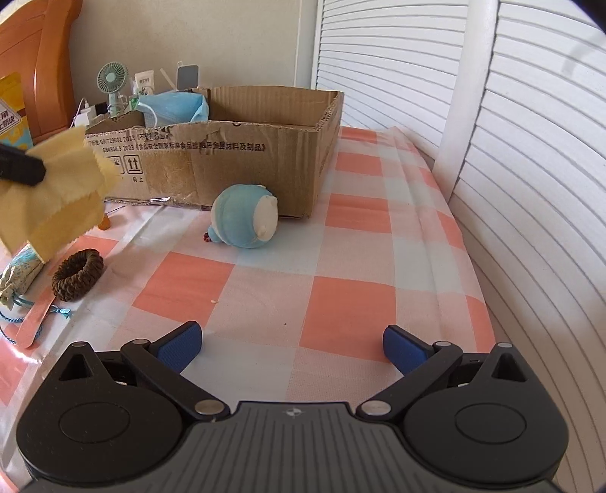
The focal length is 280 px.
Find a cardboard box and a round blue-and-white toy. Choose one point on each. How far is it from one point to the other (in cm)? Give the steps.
Cardboard box: pixel (272, 137), depth ≈ 18.2 cm
Round blue-and-white toy: pixel (245, 211), depth ≈ 17.9 cm
Gap in the image plane ≈ 5.5 cm
Depth gap = 18.2 − 17.9 = 0.3 cm
Total distance = √(gap in the image plane² + depth gap²) = √(5.5² + 0.3²) = 5.5 cm
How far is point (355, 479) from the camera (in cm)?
3.6
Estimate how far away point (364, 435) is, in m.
0.047
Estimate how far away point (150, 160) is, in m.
0.211
